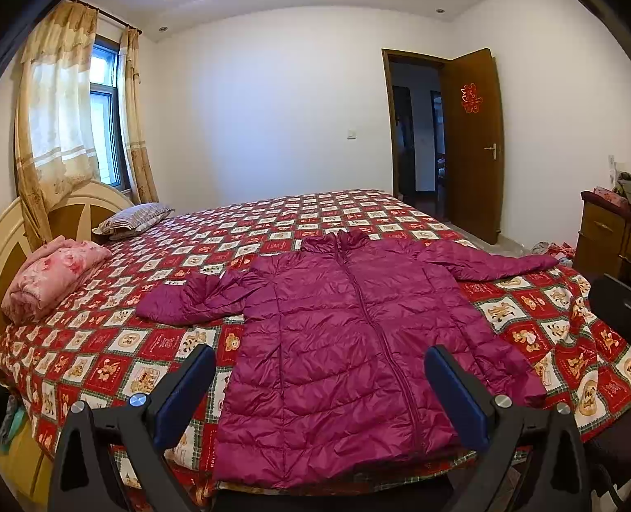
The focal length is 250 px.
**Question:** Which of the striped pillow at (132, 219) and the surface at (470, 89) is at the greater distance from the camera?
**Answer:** surface at (470, 89)

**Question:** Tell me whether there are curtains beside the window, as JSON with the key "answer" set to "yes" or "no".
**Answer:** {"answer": "yes"}

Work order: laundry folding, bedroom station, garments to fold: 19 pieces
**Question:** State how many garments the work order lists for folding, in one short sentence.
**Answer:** The work order lists 19 pieces to fold.

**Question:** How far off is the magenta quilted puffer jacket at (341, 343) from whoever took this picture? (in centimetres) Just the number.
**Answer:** 34.3

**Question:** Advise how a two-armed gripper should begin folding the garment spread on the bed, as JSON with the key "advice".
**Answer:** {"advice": "Grip one sleeve gently near the cuff with each arm, then fold both sleeves inward over the body without pulling hard on the fabric."}

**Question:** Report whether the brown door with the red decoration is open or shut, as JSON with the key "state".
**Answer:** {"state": "open"}

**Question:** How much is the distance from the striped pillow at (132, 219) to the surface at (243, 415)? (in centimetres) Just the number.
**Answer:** 157.2

